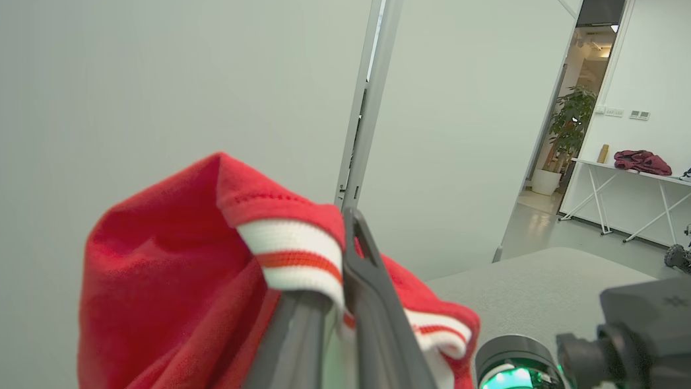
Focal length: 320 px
Operator: Estimate how far from the lens pixel 59,200 is.
Robot: Approximately 17.5 inches.
Operator: ok so pixel 424,99 and pixel 108,173, which one is further away from the camera in this shot
Robot: Pixel 424,99.
Operator: which of pixel 645,152 and pixel 311,274 does the camera see from farther away
Robot: Pixel 645,152.
Operator: Depth estimate for pixel 404,243, please.
Robot: Approximately 40.6 inches.
Operator: Is pixel 378,125 at less than 52 inches from the camera? Yes or no?
Robot: Yes.
Operator: how far apart pixel 59,200 and pixel 108,173
Robot: Approximately 3.0 inches.
